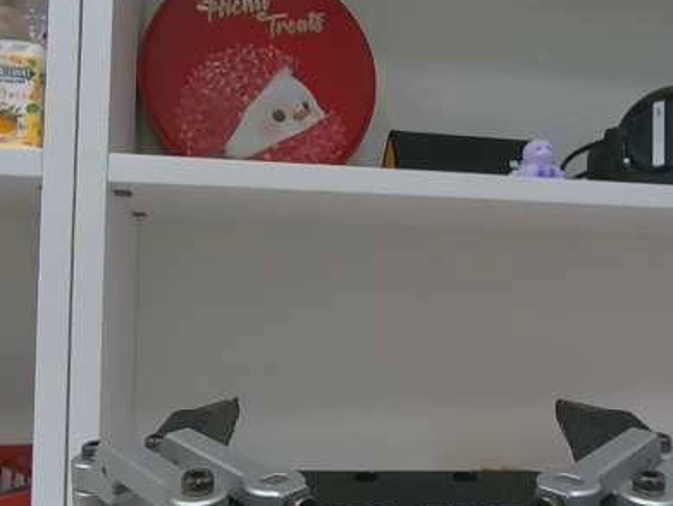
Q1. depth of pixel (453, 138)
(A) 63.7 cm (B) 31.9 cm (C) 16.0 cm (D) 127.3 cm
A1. A

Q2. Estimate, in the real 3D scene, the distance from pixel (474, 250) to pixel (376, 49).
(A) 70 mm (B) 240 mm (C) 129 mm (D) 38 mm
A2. B

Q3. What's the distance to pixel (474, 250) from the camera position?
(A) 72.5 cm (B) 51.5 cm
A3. A

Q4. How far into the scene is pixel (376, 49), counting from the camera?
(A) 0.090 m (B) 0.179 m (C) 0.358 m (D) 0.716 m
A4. D

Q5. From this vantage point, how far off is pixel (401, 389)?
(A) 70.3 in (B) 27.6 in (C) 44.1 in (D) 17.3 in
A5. B

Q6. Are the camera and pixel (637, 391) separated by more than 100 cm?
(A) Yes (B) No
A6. B

